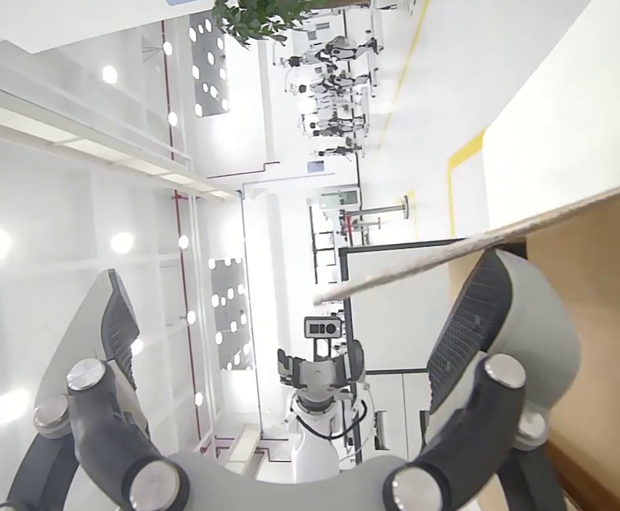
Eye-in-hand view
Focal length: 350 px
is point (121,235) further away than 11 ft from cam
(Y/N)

Y

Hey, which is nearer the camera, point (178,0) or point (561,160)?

Point (561,160)

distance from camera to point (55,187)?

13.4 ft

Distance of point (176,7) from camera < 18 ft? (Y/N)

Y

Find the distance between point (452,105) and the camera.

8.3 ft

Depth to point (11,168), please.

11.7 ft

